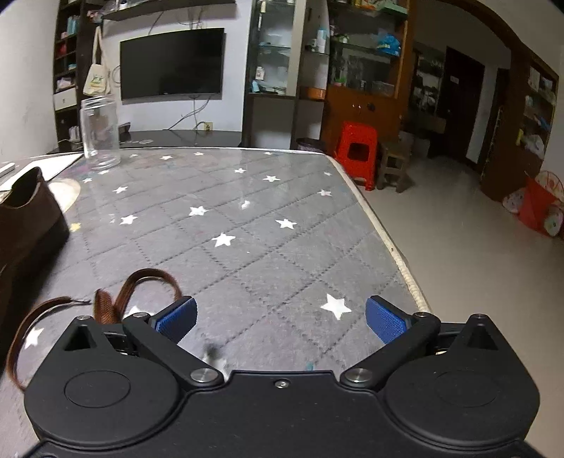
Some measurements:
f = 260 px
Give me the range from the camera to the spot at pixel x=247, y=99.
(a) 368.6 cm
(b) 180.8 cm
(b) 180.8 cm
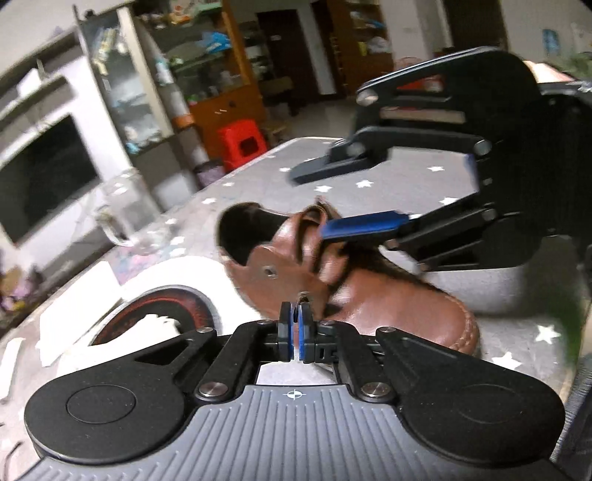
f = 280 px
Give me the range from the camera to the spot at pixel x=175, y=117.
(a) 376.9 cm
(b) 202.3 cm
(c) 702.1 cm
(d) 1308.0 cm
(b) 202.3 cm
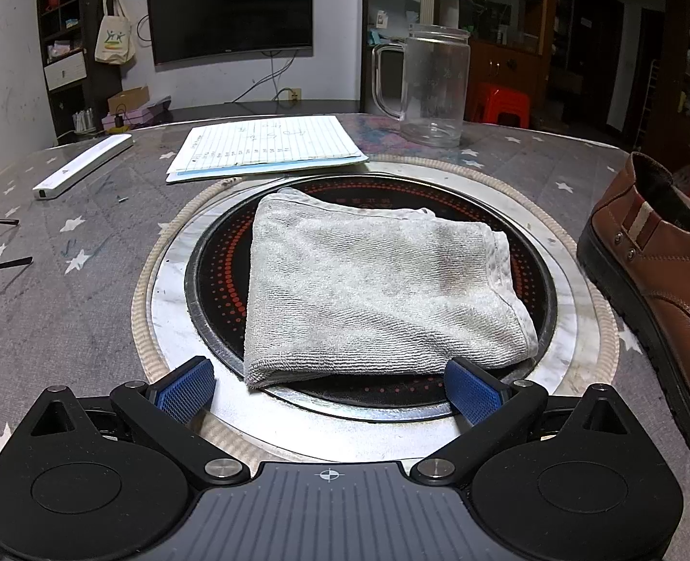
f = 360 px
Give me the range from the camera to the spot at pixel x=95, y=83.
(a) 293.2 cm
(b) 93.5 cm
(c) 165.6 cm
(c) 165.6 cm
